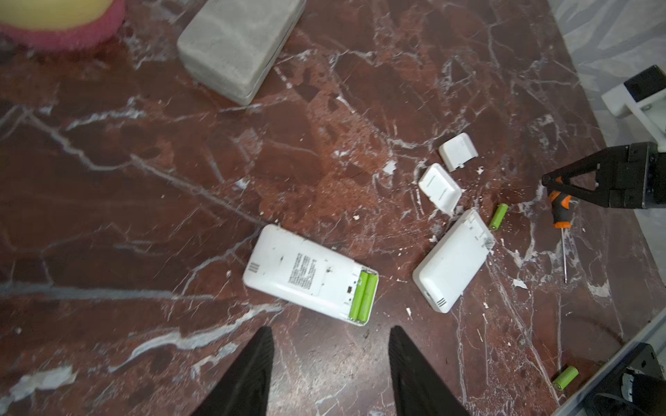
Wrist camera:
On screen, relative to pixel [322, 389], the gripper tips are higher.
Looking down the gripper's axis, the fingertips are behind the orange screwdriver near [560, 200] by 24 cm.
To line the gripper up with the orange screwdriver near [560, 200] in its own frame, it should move 34 cm right and 6 cm down.
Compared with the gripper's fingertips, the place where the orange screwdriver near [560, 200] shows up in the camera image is higher.
